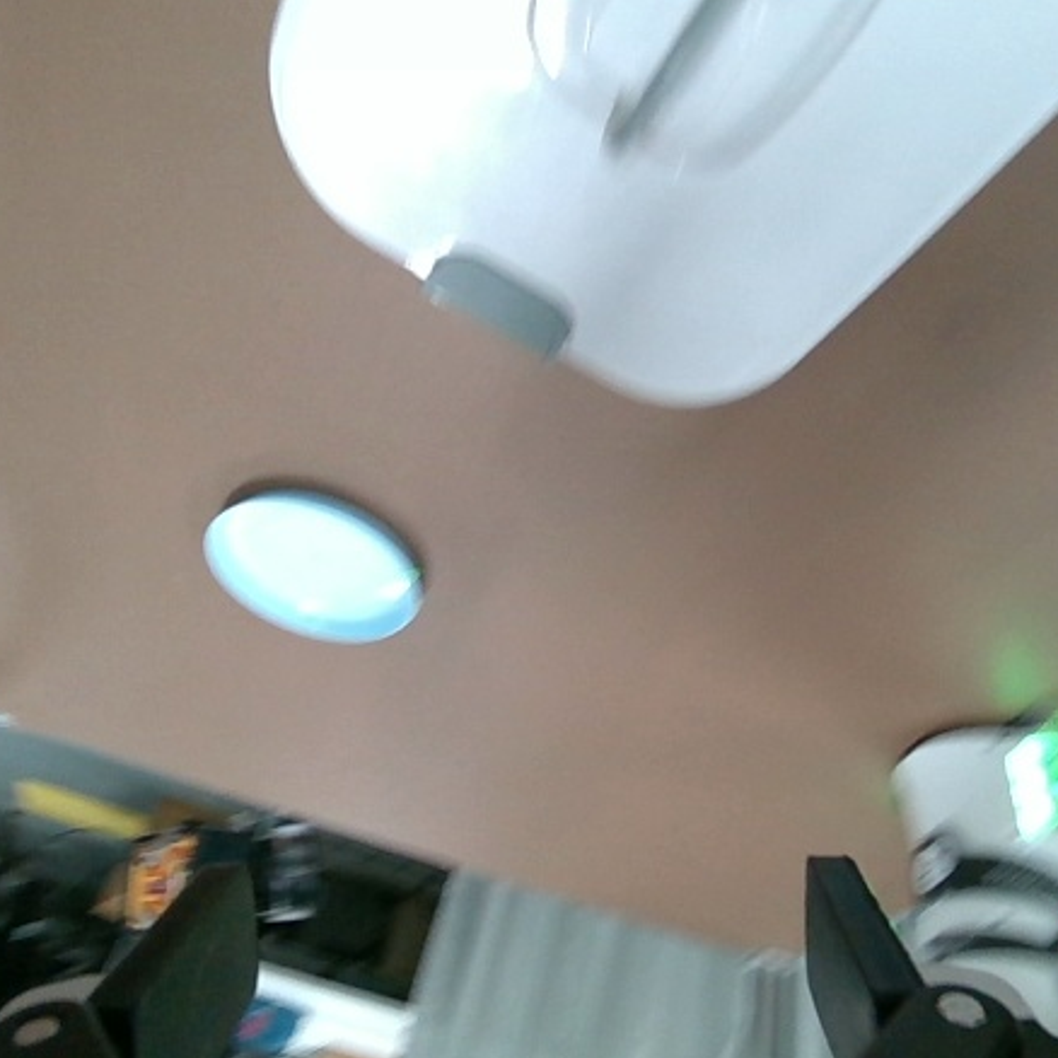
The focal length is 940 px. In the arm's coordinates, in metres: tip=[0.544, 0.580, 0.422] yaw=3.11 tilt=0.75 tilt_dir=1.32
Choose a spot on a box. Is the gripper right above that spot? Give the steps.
Box: pixel (682, 218)
Where the gripper would land: (700, 156)
Offset right in the picture ≈ -0.005 m
Offset up in the picture ≈ -0.026 m
Picture right, in the arm's axes = (cos(yaw), sin(yaw)) = (cos(3.11), sin(3.11)) = (-1.000, 0.032)
Picture up, in the arm's axes = (-sin(yaw), cos(yaw)) = (-0.032, -1.000)
Move = offset right × picture right + offset up × picture up = -0.005 × (-1.000, 0.032) + (-0.026) × (-0.032, -1.000) = (0.006, 0.026) m
Goal = tip + move = (0.544, 0.580) + (0.006, 0.026) = (0.550, 0.606) m
Distance to move = √(0.006² + 0.026²) = 0.027 m
Lined up (within 0.02 m)? 0.027 ≥ 0.02, so no
